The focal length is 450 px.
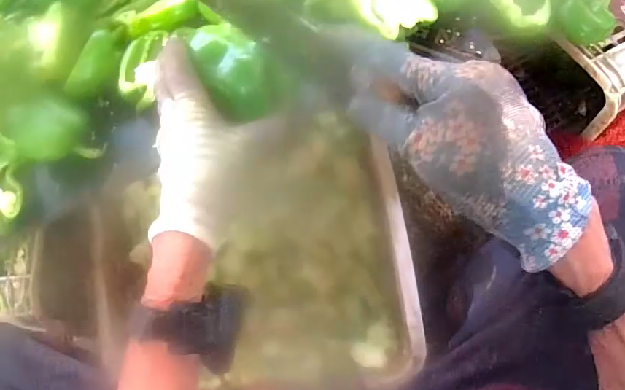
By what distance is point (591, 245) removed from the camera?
0.623ft

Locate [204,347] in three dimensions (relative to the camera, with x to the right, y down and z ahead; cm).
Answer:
(-7.3, 10.1, 28.4)

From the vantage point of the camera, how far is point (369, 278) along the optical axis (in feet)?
1.886

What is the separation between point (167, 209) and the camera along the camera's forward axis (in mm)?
300

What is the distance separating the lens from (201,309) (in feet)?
0.944

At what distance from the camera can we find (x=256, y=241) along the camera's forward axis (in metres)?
0.552

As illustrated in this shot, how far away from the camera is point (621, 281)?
0.184m

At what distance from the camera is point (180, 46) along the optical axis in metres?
0.345

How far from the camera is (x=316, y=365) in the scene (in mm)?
495

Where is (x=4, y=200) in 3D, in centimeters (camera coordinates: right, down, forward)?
(-31.9, -1.2, 39.0)

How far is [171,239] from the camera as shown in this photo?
0.289m
